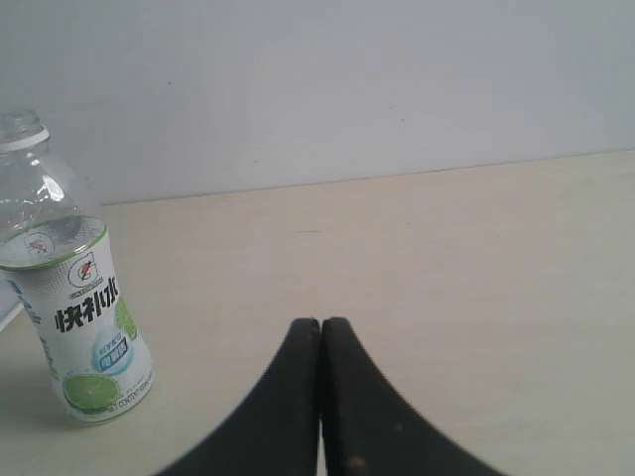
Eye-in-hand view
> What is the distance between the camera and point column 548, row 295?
That's 45.2 cm.
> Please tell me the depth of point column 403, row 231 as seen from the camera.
Looks like 57.9 cm.
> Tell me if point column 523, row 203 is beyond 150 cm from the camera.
no
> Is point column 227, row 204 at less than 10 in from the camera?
no
